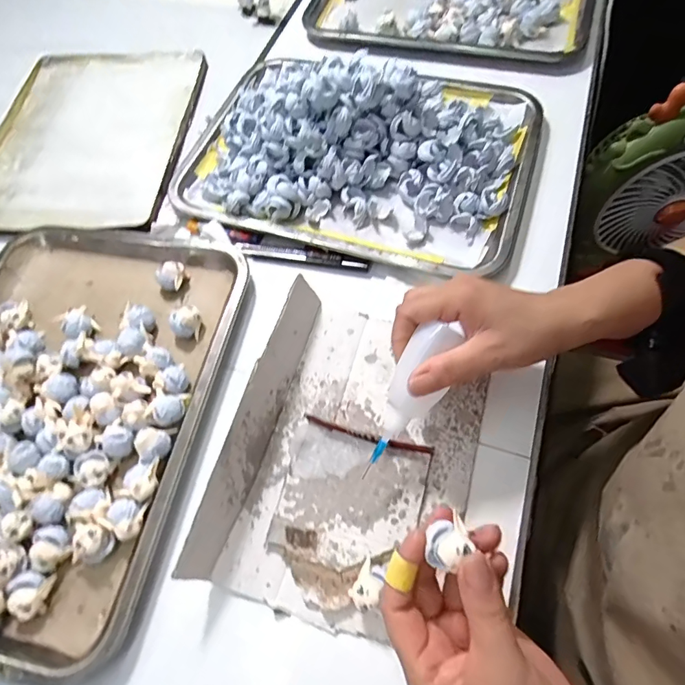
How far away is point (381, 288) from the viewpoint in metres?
0.404

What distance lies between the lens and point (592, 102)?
0.465 meters

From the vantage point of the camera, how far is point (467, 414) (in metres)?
0.344

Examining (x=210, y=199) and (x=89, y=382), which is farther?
(x=210, y=199)

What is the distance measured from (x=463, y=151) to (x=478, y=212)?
70mm

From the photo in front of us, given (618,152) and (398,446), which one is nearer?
(398,446)

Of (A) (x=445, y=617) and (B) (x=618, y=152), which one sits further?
(B) (x=618, y=152)

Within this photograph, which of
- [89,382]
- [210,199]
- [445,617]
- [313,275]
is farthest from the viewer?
[210,199]

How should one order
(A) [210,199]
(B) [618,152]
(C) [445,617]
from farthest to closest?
(B) [618,152], (A) [210,199], (C) [445,617]

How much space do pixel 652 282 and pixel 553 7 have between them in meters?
0.368

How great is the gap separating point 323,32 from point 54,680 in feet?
2.166

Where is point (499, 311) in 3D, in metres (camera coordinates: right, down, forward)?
(0.100, -0.020, 0.282)

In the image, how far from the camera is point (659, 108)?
17.75 inches

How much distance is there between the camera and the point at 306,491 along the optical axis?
1.061 feet

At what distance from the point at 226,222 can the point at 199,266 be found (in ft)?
0.166

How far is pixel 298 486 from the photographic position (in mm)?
325

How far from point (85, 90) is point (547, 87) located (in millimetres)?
546

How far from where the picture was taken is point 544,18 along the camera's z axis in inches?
18.82

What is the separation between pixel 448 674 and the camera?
216 millimetres

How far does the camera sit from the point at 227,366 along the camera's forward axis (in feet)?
1.238

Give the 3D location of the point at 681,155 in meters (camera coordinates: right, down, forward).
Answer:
(0.369, -0.204, 0.481)

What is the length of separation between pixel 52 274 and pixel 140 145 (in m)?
0.180

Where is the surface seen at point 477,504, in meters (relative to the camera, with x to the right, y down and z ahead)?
(0.101, 0.120, 0.329)
